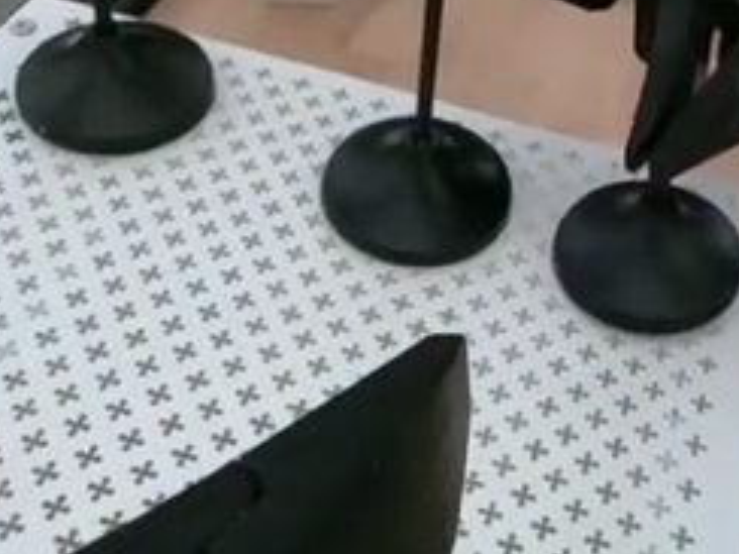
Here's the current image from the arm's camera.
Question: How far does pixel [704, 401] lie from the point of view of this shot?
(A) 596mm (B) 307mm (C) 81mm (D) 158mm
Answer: B

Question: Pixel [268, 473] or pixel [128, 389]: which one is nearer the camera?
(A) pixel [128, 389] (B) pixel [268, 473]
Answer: B

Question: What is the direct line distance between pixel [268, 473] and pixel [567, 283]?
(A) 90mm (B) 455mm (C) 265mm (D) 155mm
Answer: C

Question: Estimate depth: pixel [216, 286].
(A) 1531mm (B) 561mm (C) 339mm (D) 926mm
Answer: C

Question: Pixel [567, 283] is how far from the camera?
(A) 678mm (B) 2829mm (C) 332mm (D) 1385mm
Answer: C

